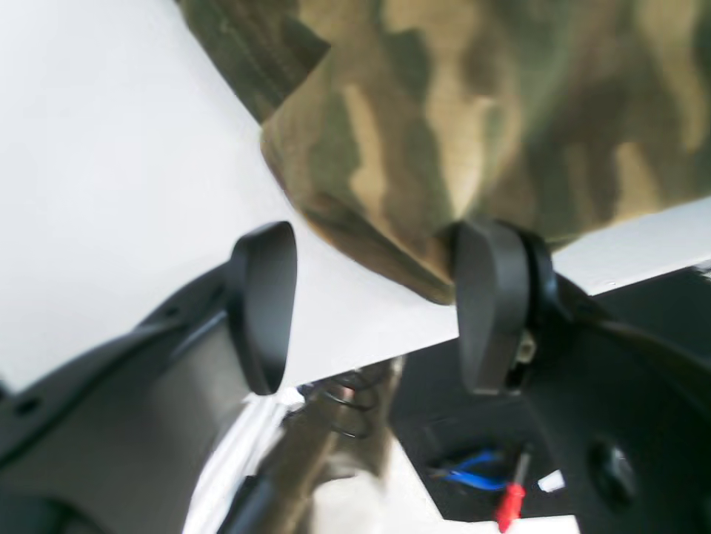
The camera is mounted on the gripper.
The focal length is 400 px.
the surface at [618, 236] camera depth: 0.13 m
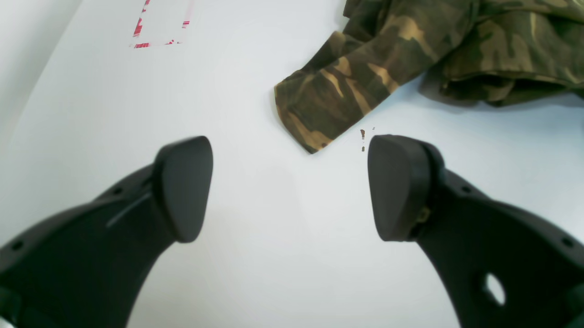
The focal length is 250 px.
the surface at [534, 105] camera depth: 0.21 m
